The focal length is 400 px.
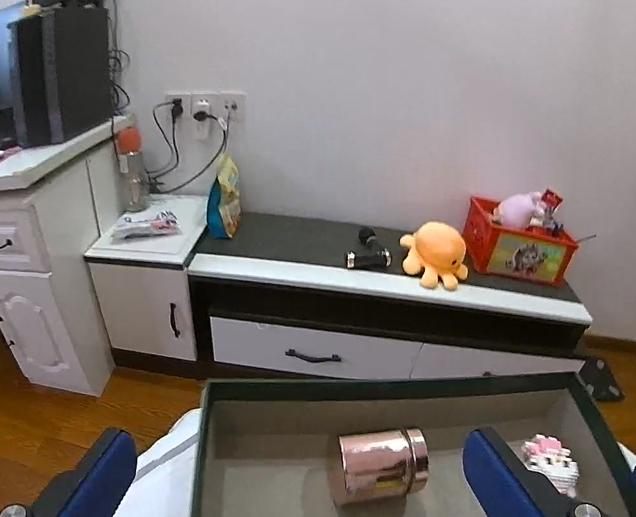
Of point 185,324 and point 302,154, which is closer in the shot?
point 185,324

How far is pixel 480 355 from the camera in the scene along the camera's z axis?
1.05 meters

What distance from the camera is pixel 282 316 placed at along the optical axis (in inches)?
41.14

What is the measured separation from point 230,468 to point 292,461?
41mm

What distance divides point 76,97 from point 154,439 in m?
0.97

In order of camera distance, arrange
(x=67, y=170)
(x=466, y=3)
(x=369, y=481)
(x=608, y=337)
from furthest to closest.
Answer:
(x=608, y=337)
(x=466, y=3)
(x=67, y=170)
(x=369, y=481)

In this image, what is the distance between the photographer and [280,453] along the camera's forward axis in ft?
0.77

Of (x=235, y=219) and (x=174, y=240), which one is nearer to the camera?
(x=174, y=240)

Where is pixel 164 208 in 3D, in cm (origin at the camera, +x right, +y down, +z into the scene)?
(-46.5, -16.5, 114.5)

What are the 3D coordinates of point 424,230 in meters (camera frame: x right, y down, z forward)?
(0.283, -0.079, 1.029)

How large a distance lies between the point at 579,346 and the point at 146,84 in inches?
63.02

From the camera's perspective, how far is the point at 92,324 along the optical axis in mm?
1010

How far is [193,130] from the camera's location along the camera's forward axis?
1.15 meters

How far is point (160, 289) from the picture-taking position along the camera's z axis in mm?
986

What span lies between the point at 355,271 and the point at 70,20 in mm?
1012

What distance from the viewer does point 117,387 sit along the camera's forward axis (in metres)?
1.09

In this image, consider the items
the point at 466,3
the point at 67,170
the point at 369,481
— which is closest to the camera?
the point at 369,481

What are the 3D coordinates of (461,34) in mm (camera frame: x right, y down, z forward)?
(421, -672, 975)

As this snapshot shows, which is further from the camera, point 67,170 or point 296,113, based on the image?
point 296,113

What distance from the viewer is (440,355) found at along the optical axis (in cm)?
105.8

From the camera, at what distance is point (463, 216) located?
126.4 cm

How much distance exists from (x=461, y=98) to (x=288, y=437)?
1.13m

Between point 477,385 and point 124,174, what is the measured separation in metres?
1.14
